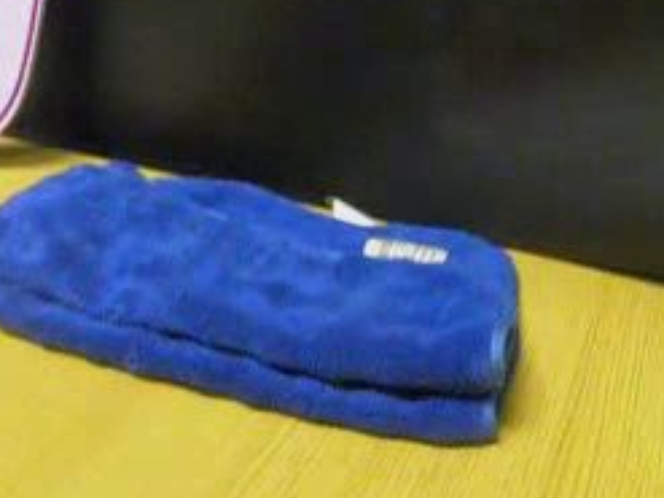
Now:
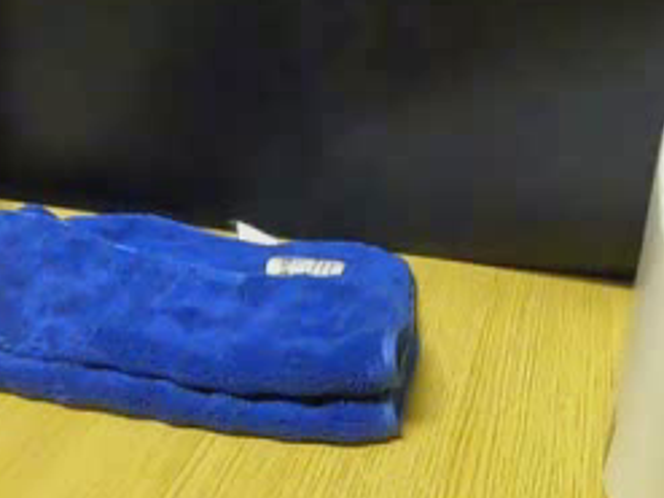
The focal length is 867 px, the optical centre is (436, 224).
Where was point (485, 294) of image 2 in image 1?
[590, 298]
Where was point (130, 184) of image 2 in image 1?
[225, 150]
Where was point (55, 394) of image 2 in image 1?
[127, 362]
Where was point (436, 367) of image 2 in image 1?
[537, 370]
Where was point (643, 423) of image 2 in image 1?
out of view
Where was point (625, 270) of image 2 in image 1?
out of view
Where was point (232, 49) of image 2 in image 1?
[350, 18]
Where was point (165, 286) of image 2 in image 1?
[254, 258]
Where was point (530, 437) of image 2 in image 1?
[635, 454]
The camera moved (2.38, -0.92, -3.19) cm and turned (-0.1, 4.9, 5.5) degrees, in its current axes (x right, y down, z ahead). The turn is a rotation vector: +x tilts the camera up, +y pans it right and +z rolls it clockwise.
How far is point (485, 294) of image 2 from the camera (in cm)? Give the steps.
Match in image 1: (590, 298)
Lens distortion: too large to triangulate
Estimated depth ≈ 58.6 cm
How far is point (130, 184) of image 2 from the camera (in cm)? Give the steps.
Match in image 1: (225, 150)
Lens distortion: too large to triangulate
Estimated depth ≈ 66.8 cm
